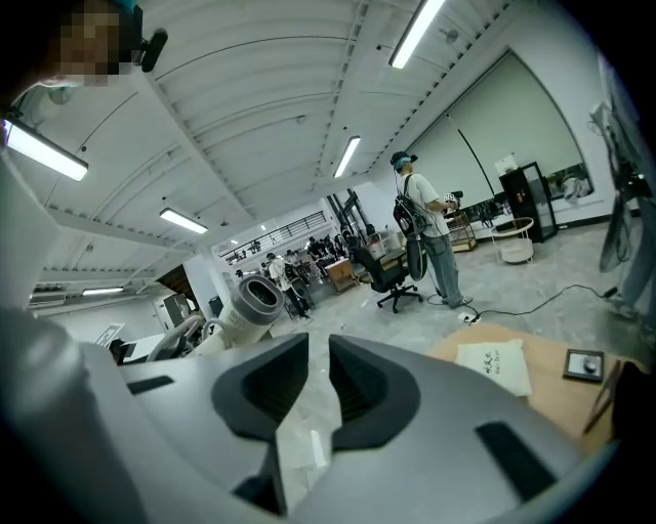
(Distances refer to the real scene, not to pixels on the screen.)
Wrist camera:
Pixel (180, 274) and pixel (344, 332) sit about 4.77 m from each other.
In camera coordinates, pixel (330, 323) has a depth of 2.47 m.
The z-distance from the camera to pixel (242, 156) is 1.82 m.
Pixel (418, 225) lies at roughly 1.32 m from the camera.
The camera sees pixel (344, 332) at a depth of 2.02 m.
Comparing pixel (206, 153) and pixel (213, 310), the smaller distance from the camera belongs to pixel (206, 153).
